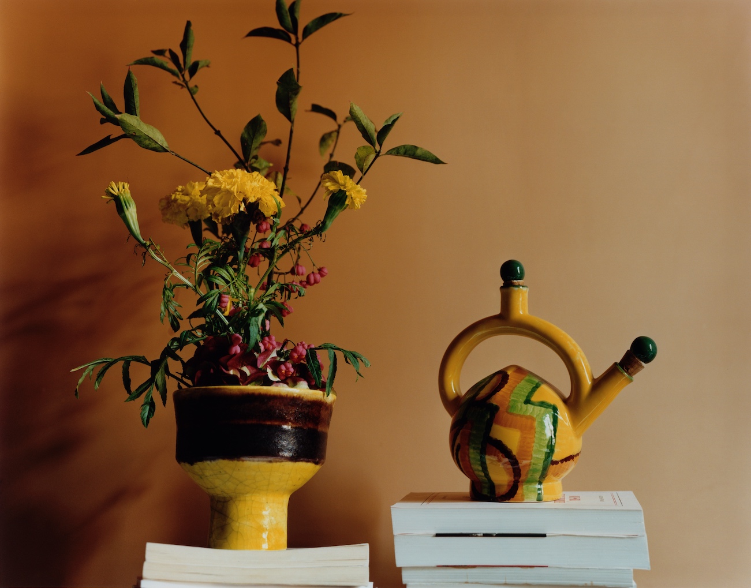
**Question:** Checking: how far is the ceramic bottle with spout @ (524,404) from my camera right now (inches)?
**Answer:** 33.2 in

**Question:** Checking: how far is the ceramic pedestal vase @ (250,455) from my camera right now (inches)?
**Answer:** 33.0 in

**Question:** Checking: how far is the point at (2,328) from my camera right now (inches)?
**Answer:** 42.1 in

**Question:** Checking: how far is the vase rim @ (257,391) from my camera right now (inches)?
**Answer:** 33.1 in

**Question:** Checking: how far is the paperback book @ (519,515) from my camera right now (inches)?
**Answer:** 32.3 in

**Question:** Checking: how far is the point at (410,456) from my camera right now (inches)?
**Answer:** 40.5 in

